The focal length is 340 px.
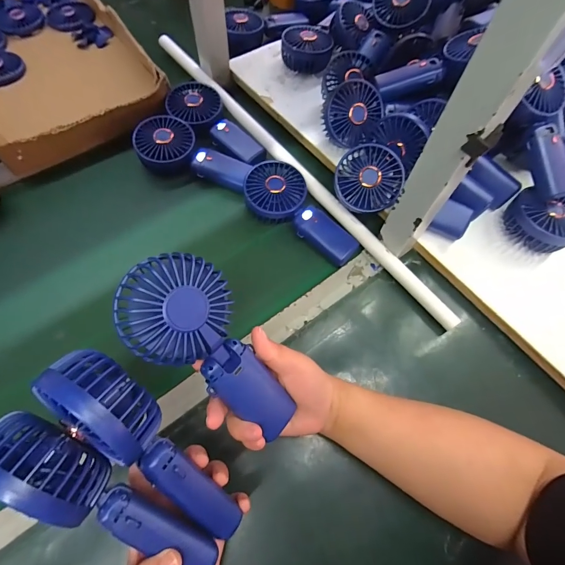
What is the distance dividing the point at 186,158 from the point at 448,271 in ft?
1.31

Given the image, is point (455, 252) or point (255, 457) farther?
point (455, 252)

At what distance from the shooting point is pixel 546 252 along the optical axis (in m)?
0.43

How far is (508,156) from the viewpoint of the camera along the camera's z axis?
0.50 meters

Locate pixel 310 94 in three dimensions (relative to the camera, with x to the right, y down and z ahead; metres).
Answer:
(0.046, -0.307, 0.555)

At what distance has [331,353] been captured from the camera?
1.301 feet

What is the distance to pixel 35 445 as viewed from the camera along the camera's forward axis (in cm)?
21.7

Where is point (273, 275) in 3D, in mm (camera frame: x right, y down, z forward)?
(-12, -10, 462)

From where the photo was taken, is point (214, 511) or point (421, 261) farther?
point (421, 261)

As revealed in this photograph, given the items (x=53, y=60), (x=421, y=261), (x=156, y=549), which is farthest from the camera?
(x=53, y=60)

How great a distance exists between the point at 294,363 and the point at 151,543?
0.539 ft

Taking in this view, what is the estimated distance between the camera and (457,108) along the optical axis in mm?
270

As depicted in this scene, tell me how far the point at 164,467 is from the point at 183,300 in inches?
4.82

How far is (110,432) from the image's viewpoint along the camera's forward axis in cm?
21.4

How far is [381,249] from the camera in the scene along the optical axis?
0.45m

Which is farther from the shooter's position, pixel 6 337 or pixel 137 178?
pixel 137 178

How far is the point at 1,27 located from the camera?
24.71 inches

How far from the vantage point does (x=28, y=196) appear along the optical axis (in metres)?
0.50

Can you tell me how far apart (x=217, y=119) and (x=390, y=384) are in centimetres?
45.9

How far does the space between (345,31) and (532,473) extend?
0.65m

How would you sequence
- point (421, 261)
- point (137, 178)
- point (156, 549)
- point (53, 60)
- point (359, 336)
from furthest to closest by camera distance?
point (53, 60), point (137, 178), point (421, 261), point (359, 336), point (156, 549)

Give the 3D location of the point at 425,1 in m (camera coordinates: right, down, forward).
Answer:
(0.218, -0.427, 0.517)

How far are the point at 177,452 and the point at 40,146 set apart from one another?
0.47 metres
